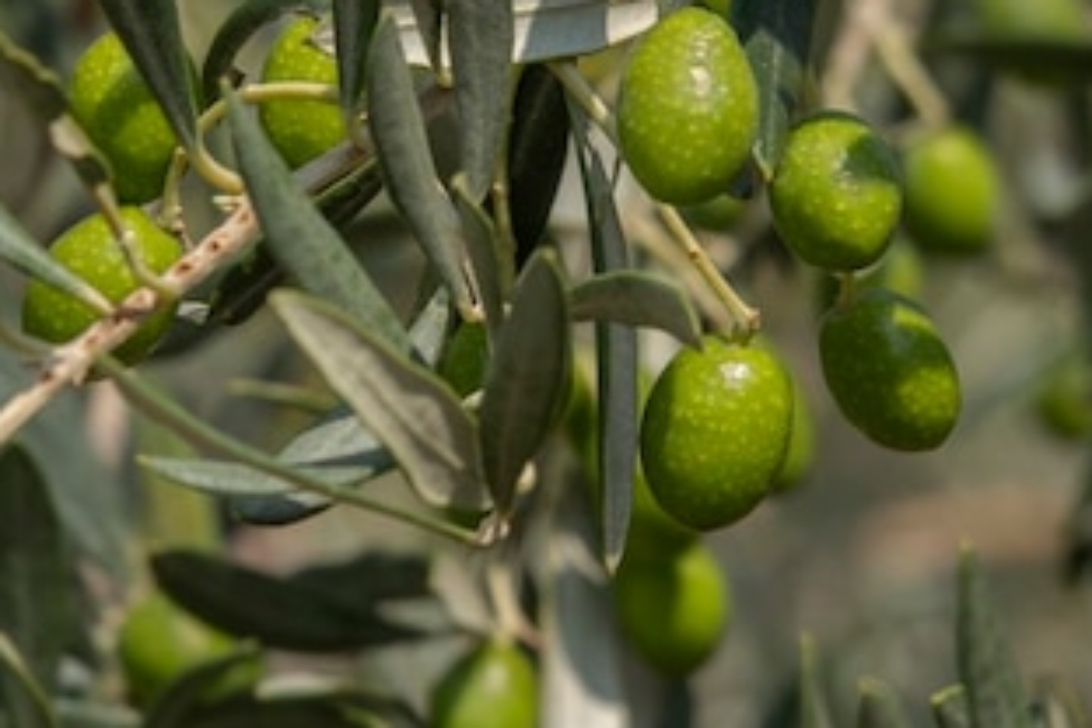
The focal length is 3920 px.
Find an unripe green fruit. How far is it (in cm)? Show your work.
Location: (687, 106)
Opposite edges: (680, 201), (694, 8)
Span in pixels = sqrt((694 - 680)^2 + (201 - 8)^2) = 194 px
Physical span ≈ 1.9 cm
Distance = focal length * physical span / span in pixels = 3920 * 1.9 / 194 = 38.4 cm
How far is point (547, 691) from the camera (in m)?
0.575
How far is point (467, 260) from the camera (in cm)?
41.7
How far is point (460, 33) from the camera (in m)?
0.402
